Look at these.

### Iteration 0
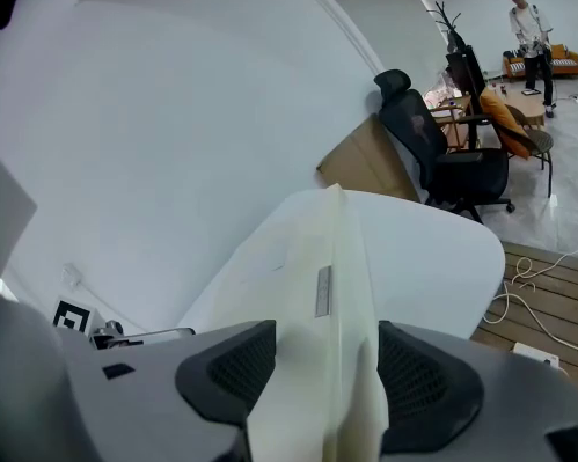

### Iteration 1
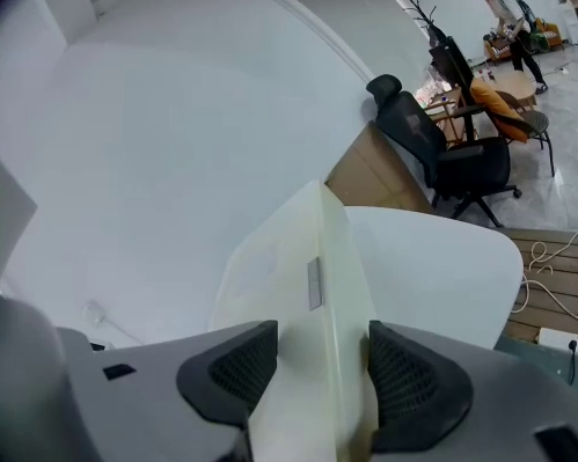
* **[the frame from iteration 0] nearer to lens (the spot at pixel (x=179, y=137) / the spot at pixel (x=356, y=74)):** spot at pixel (x=179, y=137)
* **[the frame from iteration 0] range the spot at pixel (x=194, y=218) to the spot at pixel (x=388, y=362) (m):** 0.703
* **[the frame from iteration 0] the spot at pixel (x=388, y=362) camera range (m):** 0.063
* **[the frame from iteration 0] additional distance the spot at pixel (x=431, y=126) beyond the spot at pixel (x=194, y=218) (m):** 0.169
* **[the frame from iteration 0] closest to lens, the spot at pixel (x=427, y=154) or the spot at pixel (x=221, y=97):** spot at pixel (x=221, y=97)
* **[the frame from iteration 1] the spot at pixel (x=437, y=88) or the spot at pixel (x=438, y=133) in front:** spot at pixel (x=438, y=133)
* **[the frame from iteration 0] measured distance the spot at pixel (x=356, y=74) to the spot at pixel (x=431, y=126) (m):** 0.590
